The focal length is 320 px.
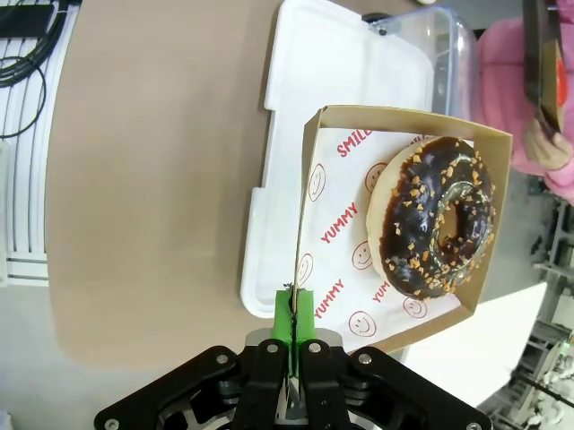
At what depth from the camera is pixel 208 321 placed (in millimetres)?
434

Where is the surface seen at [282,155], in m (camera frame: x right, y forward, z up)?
(-0.007, 0.426, 0.089)

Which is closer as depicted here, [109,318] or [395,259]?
[395,259]

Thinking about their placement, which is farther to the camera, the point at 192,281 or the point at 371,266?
the point at 192,281

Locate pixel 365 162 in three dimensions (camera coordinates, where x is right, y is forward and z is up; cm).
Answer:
(4.3, 17.5, 3.3)

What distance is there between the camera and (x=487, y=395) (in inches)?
47.67

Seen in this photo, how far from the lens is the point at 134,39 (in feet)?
1.017

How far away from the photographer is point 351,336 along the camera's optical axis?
0.626 feet

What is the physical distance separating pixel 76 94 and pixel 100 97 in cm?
3.1

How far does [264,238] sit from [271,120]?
15.5 cm

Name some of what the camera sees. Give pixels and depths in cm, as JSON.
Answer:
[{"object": "square brown cardboard tray", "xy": [404, 118], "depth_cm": 16.5}]

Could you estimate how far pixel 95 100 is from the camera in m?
0.308

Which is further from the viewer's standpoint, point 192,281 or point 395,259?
point 192,281

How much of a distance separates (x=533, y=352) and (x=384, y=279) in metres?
4.931

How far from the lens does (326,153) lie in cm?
16.6

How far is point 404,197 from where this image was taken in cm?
15.7

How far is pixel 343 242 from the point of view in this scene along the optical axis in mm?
180

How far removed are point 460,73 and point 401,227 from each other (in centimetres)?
26.4
